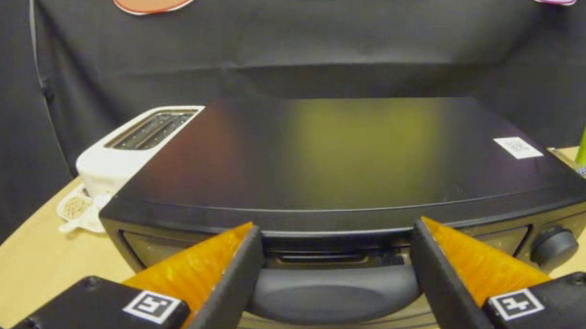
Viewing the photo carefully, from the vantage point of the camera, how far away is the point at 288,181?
0.196 meters

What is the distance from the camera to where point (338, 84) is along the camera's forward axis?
2.159 ft

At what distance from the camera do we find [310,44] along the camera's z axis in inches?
24.85

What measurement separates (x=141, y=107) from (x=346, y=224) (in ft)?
2.354

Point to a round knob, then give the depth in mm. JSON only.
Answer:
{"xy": [554, 245], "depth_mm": 146}

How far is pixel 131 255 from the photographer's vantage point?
189mm

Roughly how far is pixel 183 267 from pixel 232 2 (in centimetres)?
67.6

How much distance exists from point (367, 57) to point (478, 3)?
1.035ft

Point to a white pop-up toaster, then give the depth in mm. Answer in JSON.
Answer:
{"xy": [136, 145], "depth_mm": 336}

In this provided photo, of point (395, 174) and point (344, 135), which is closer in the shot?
point (395, 174)

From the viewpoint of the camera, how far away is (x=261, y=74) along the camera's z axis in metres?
0.664

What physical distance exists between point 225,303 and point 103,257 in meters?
0.382

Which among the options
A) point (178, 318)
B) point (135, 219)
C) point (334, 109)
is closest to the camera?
point (178, 318)

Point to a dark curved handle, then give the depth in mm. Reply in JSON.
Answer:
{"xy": [329, 292], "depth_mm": 134}

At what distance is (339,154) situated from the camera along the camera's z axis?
0.222m

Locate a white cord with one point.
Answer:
[77, 210]

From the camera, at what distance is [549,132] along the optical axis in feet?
2.102

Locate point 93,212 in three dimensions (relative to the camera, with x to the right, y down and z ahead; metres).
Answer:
(-0.335, 0.105, 0.440)

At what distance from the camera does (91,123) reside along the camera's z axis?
747 mm

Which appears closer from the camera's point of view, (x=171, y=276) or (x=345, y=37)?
(x=171, y=276)

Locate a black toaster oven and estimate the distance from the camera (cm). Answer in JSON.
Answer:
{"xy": [348, 162], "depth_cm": 21.1}

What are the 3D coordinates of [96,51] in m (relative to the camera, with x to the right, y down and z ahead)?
(-0.529, -0.303, 0.652)
